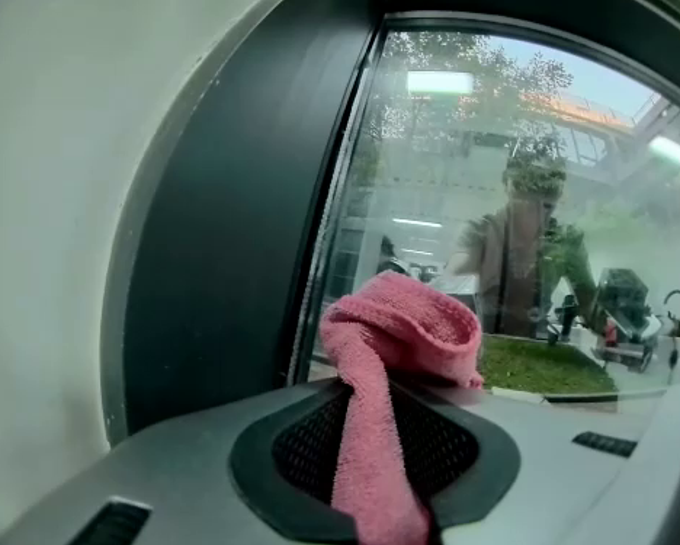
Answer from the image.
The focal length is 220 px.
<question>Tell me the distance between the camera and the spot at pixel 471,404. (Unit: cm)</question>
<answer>6.3 cm</answer>
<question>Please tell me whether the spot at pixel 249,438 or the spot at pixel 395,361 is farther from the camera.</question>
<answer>the spot at pixel 395,361</answer>
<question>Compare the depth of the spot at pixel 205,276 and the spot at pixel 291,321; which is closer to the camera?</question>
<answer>the spot at pixel 205,276</answer>
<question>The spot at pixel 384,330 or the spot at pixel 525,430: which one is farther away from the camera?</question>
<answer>the spot at pixel 384,330</answer>
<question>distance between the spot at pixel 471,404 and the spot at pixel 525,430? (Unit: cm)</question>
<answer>2.2 cm</answer>
